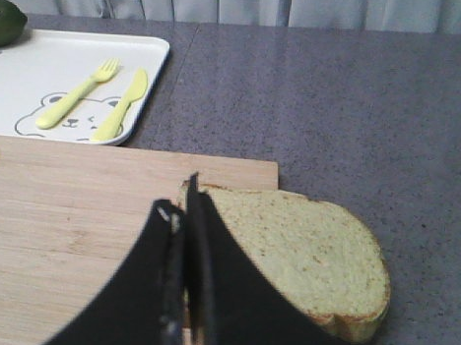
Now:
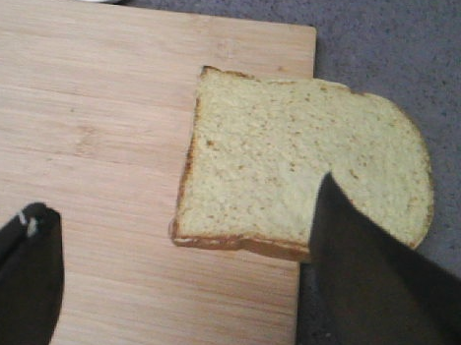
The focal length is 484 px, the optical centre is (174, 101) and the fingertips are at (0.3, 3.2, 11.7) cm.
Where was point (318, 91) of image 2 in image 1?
[281, 199]
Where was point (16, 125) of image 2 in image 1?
[17, 229]
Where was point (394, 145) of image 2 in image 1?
[349, 239]
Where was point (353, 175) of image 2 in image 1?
[316, 260]
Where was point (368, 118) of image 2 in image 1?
[325, 218]
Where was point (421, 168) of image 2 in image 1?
[374, 256]
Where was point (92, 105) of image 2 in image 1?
[86, 215]
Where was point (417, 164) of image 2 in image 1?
[370, 253]
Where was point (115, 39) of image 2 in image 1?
[110, 169]
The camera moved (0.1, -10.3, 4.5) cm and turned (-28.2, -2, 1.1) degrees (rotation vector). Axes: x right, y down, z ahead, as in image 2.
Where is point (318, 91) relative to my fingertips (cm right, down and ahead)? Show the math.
In image 1: (281, 199)
Lens distortion: small
Without the rotation = (281, 199) rotated by (28.2, 2, -1.1) degrees = (302, -47)
Shift in y = -47 - 91 = -138 px
Pixels from centre = -47 - 101 = -148 px
Depth = (focal length * move down - pixels from centre * move ahead) / shift = (484 * (-10.3) - (-148) * 4.5) / (-138) = (-4985.2 - (-666)) / (-138) = -4319.2 / (-138) = 31.3 cm
Right of the camera = (x - centre x) * depth / focal length = (318 - 174) * 31.3 / 484 = 9.3 cm
Down from the camera = (y - centre y) * depth / focal length = (91 - 101) * 31.3 / 484 = -0.6 cm
From the fingertips = (right, down, depth) - fingertips = (9.3, -0.6, 31.3) - (0.3, 3.2, 11.7) = (9.0, -3.8, 19.6) cm
If I closed now, would that point be between the fingertips? no
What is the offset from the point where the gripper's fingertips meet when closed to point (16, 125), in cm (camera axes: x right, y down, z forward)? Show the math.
In image 1: (17, 229)
Lens distortion: small
Without the rotation = (17, 229) rotated by (28.2, 2, -1.1) degrees = (37, -11)
Shift in y = -11 - 125 = -136 px
Pixels from centre = -11 - 101 = -112 px
Depth = (focal length * move down - pixels from centre * move ahead) / shift = (484 * (-10.3) - (-112) * 4.5) / (-136) = (-4985.2 - (-504)) / (-136) = -4481.2 / (-136) = 32.9 cm
Right of the camera = (x - centre x) * depth / focal length = (16 - 174) * 32.9 / 484 = -10.7 cm
Down from the camera = (y - centre y) * depth / focal length = (125 - 101) * 32.9 / 484 = 1.6 cm
From the fingertips = (right, down, depth) - fingertips = (-10.7, 1.6, 32.9) - (0.3, 3.2, 11.7) = (-11.0, -1.6, 21.2) cm
If I closed now, would that point be between the fingertips? no
